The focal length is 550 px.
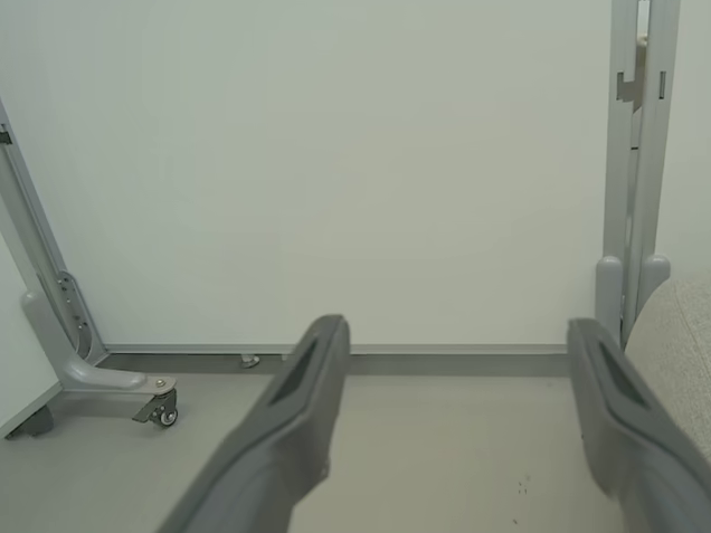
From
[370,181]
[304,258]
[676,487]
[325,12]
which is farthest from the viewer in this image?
[304,258]

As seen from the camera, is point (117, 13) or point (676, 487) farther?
point (117, 13)

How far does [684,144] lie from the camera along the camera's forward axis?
70.4 cm

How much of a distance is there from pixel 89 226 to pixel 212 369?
347mm

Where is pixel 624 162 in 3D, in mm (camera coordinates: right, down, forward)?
(381, -149, 741)

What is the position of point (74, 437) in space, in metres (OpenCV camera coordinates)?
(-0.493, 0.304, 1.029)

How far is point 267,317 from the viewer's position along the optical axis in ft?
3.34

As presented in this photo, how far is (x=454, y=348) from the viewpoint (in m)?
0.94

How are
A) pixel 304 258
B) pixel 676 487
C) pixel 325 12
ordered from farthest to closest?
pixel 304 258, pixel 325 12, pixel 676 487

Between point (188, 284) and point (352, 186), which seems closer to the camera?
point (352, 186)

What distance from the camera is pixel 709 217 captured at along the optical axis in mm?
728

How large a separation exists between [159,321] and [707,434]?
3.168ft

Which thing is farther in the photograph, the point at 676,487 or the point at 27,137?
the point at 27,137

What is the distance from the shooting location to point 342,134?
84.4 cm

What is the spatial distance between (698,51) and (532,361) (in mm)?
562

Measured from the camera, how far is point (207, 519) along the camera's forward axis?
0.07 metres

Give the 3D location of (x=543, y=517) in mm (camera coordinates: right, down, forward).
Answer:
(239, 324, 664)

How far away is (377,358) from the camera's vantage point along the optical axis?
3.534 ft

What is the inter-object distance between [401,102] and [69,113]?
54.7 centimetres

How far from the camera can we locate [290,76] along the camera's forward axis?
32.74 inches

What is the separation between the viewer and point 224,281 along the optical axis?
1013mm

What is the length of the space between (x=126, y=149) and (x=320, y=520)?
0.66 meters

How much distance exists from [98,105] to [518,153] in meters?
0.66
